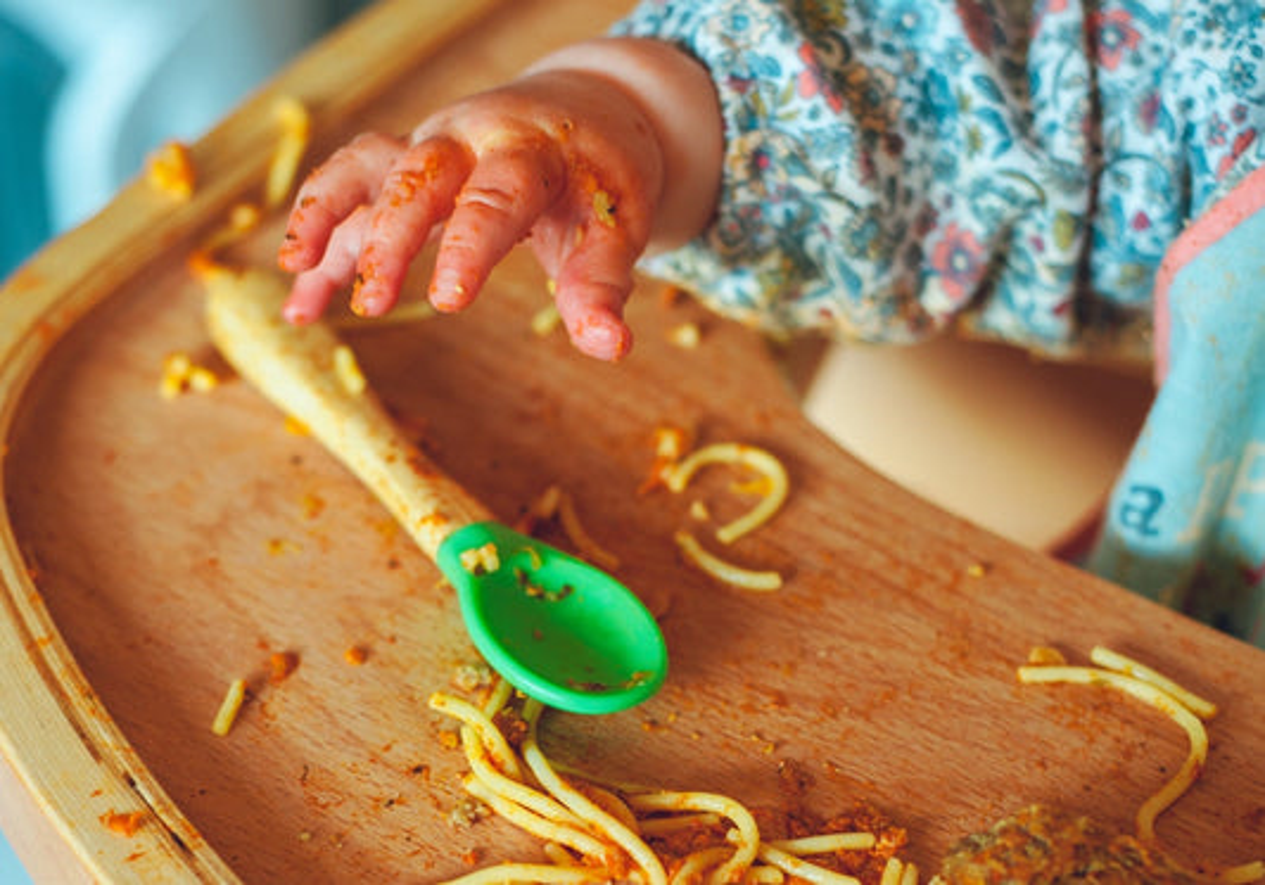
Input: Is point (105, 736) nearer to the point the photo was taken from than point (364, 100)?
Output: yep
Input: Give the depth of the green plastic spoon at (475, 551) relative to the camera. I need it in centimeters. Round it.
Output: 38cm
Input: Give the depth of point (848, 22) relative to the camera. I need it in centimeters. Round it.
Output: 43cm
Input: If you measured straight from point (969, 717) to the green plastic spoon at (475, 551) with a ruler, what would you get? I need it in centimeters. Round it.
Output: 10cm
